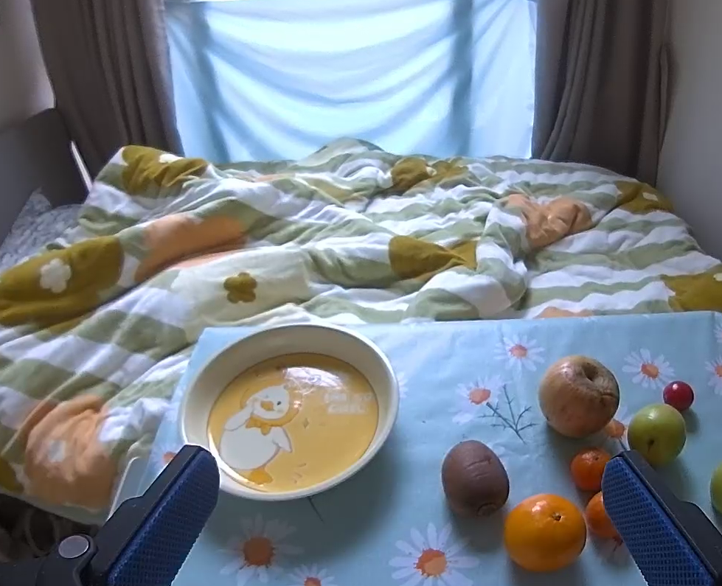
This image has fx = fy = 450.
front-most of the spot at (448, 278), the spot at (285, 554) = spot at (285, 554)
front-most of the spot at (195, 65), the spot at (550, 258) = spot at (550, 258)
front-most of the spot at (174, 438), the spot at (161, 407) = spot at (174, 438)
